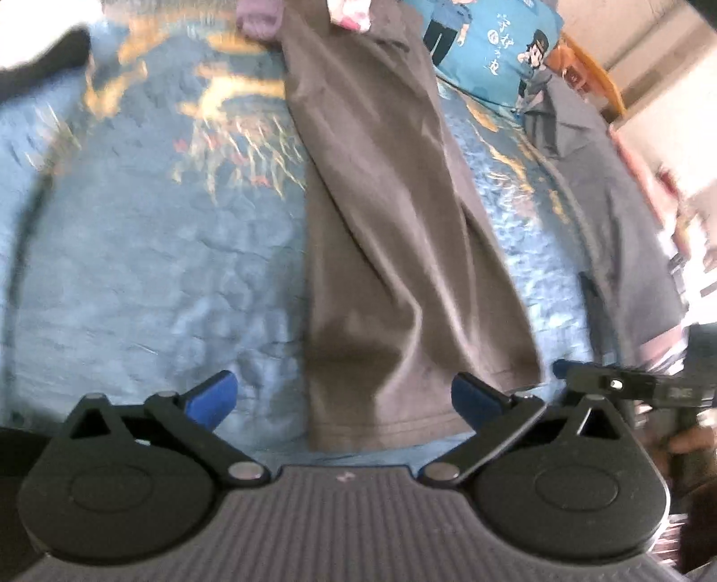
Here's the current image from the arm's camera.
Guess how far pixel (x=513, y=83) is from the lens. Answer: 0.549 meters
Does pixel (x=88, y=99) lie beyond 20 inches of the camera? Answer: no
